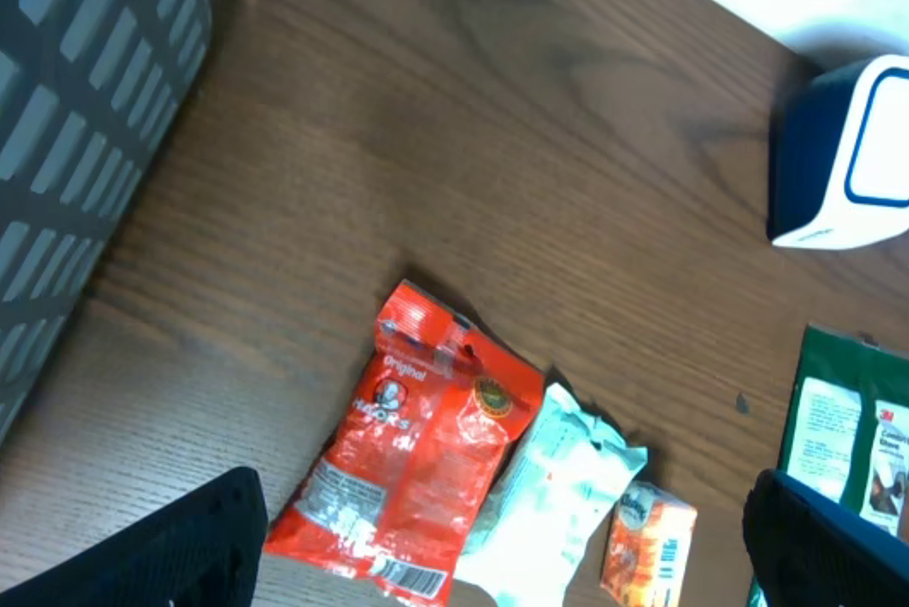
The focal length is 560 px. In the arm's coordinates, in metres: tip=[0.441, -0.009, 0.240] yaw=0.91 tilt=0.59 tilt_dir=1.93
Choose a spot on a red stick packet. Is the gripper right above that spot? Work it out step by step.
Red stick packet: pixel (378, 522)
Going straight down, the gripper lands at: (364, 379)
Gap right in the picture ~ 0.008 m
Gap up in the picture ~ -0.076 m
Picture right, in the arm's axes = (cos(yaw), sin(yaw)) = (cos(0.91), sin(0.91)) = (0.614, 0.790)
Picture up, in the arm's axes = (-sin(yaw), cos(yaw)) = (-0.790, 0.614)
Move = gap right * picture right + gap up * picture up = 0.008 * (0.614, 0.790) + (-0.076) * (-0.790, 0.614) = (0.065, -0.040) m
Target = tip + move = (0.441, -0.009) + (0.065, -0.040) = (0.506, -0.049) m
Distance to move = sqrt(0.065**2 + (-0.040)**2) = 0.076 m
Lined up (within 0.02 m)? 0.076 >= 0.02, so no
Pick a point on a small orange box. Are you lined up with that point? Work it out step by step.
Small orange box: pixel (655, 517)
Going straight down, the gripper lands at: (364, 379)
Gap right in the picture ~ 0.170 m
Gap up in the picture ~ -0.084 m
Picture right, in the arm's axes = (cos(yaw), sin(yaw)) = (cos(0.91), sin(0.91)) = (0.614, 0.790)
Picture up, in the arm's axes = (-sin(yaw), cos(yaw)) = (-0.790, 0.614)
Move = gap right * picture right + gap up * picture up = 0.170 * (0.614, 0.790) + (-0.084) * (-0.790, 0.614) = (0.171, 0.083) m
Target = tip + move = (0.441, -0.009) + (0.171, 0.083) = (0.612, 0.074) m
Distance to move = sqrt(0.171**2 + 0.083**2) = 0.190 m
Lined up (within 0.02 m)? 0.190 >= 0.02, so no
